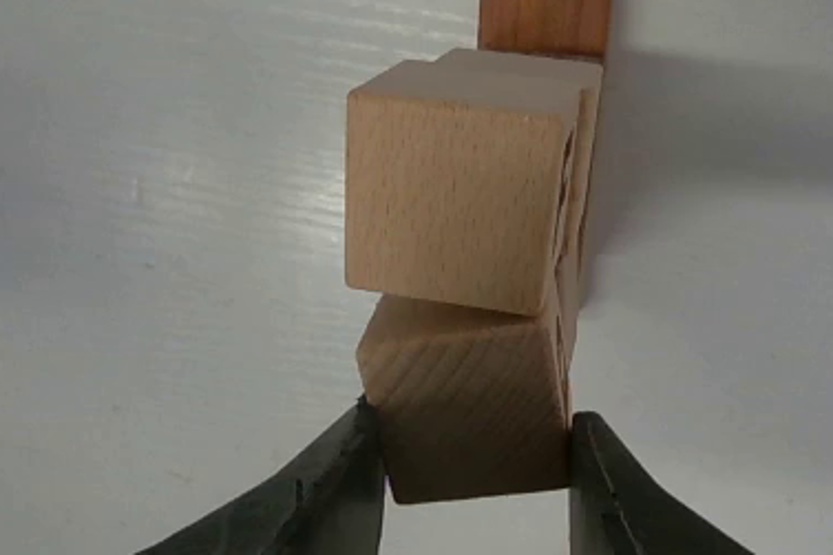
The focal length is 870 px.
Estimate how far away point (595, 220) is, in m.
0.230
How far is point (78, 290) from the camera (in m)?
0.266
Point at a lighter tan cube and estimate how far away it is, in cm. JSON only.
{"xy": [458, 202], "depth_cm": 12.2}
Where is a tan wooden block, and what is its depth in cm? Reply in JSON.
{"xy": [473, 403], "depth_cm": 13.6}
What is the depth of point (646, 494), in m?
0.103
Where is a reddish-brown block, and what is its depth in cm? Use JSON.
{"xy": [546, 9], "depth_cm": 19.6}
